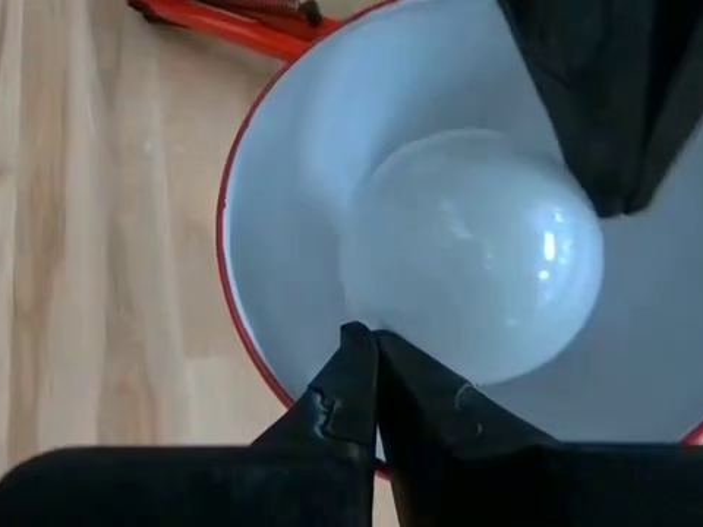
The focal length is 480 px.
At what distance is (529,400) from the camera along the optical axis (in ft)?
0.43

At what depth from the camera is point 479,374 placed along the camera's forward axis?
0.13m

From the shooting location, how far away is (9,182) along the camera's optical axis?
0.26 meters

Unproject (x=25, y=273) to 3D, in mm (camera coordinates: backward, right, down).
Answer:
(-240, -171, 5)

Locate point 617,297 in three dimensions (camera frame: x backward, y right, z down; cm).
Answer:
(-13.9, 7.6, 1.0)

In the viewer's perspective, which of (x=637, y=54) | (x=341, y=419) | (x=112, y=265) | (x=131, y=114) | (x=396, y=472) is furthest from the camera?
(x=131, y=114)

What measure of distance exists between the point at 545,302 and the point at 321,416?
0.292 feet

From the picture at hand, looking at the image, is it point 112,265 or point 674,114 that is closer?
point 674,114

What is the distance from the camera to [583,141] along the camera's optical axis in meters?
0.13

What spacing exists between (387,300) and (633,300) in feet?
0.23

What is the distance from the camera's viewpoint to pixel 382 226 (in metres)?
0.14

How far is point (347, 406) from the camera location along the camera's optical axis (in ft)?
0.22

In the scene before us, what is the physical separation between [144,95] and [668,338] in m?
0.28

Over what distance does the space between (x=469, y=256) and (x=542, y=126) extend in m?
0.05

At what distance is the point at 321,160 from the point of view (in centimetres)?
13.9

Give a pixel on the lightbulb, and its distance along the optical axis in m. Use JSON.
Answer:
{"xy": [478, 256], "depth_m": 0.130}

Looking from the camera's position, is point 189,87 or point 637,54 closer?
point 637,54

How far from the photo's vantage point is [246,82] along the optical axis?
11.11 inches
